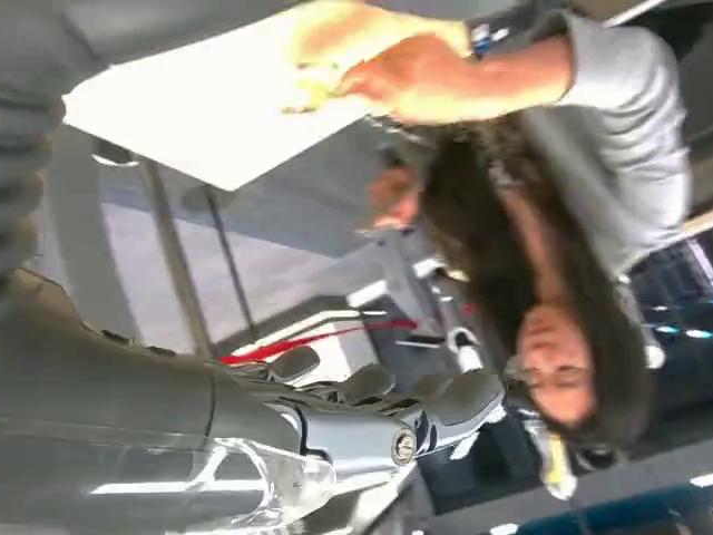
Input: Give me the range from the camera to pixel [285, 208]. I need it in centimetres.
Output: 289.0 cm
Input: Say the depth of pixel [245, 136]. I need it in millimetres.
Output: 605 mm
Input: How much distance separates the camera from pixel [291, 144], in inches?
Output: 26.1 in
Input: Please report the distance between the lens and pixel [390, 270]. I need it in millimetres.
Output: 3935 mm
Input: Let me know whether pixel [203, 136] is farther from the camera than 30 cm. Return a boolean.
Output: True
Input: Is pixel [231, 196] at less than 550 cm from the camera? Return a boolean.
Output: True
